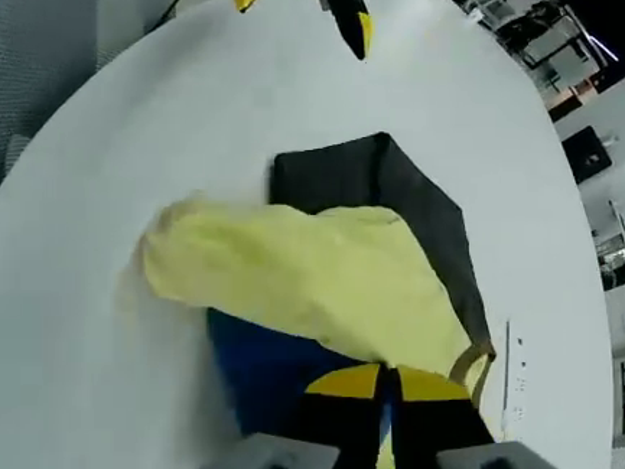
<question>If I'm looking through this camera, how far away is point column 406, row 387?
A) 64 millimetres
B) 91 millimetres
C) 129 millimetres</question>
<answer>B)</answer>
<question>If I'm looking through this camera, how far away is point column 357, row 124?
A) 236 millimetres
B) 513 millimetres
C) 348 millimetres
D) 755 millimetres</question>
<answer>C)</answer>
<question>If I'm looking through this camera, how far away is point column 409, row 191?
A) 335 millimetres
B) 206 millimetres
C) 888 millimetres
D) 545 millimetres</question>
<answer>A)</answer>
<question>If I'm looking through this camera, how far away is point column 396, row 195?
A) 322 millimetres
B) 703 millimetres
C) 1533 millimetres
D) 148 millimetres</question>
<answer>A)</answer>
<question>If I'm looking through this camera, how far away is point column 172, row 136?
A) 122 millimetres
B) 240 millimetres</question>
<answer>B)</answer>
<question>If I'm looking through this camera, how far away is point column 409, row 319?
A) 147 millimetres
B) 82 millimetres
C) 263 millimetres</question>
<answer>C)</answer>
